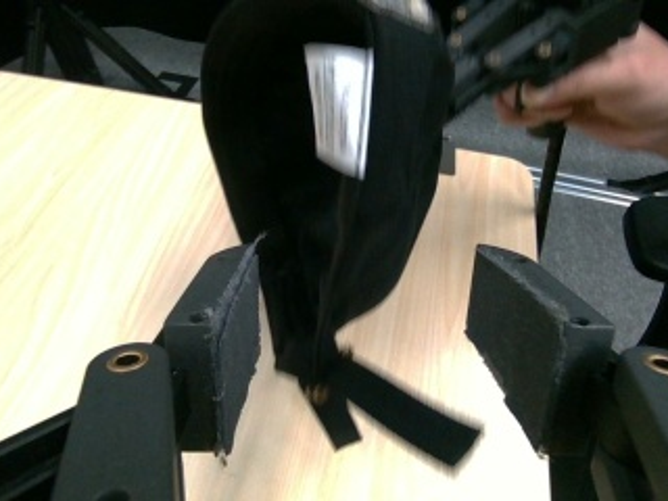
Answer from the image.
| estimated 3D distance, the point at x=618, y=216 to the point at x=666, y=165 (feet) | 1 |
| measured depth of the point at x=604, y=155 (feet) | 5 |
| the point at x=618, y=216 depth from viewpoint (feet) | 4 |
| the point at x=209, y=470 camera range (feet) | 1 |
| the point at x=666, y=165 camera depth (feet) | 5 |
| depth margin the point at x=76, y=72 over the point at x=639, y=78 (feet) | 4 |
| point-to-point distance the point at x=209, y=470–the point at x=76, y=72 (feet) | 5 |
